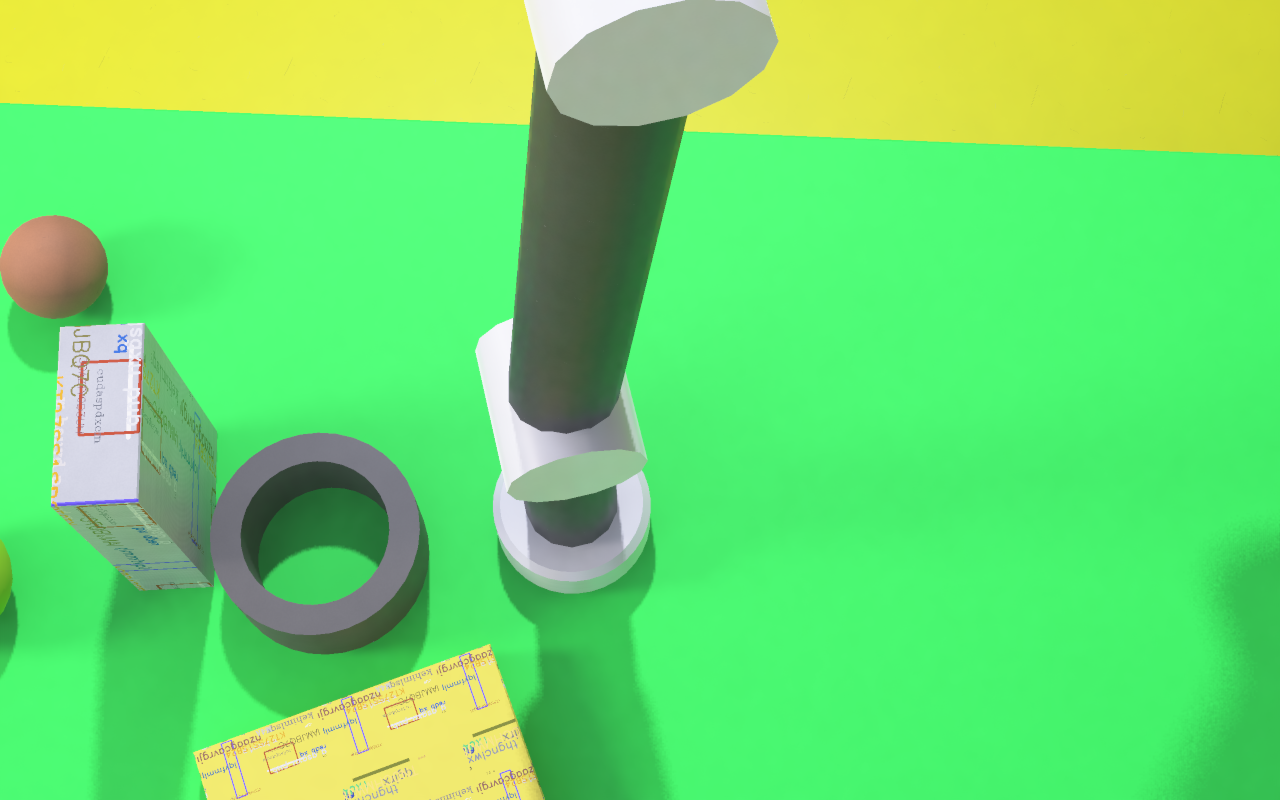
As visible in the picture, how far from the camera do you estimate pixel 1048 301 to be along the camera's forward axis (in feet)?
3.464

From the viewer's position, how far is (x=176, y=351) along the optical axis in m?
1.044

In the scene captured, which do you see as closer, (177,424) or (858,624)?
(177,424)

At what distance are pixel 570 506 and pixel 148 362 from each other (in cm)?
21.0

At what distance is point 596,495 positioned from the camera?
0.901 metres

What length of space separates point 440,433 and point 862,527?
235mm

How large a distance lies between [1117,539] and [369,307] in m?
0.430

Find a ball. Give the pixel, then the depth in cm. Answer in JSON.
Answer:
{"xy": [53, 266], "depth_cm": 100.3}

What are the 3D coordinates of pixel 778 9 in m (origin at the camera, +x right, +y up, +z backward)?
(0.133, 0.376, -1.807)

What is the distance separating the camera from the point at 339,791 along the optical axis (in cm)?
93.9

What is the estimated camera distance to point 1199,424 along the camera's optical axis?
103.2cm

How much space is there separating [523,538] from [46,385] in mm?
286

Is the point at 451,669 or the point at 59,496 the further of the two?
the point at 451,669

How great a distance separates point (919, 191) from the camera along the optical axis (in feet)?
3.537

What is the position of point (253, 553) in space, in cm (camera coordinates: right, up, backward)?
(-20.4, -8.1, -99.2)

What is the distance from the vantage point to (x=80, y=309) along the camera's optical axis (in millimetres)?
1026

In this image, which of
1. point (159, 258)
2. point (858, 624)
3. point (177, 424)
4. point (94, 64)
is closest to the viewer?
point (177, 424)

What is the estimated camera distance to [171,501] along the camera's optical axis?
91.2cm
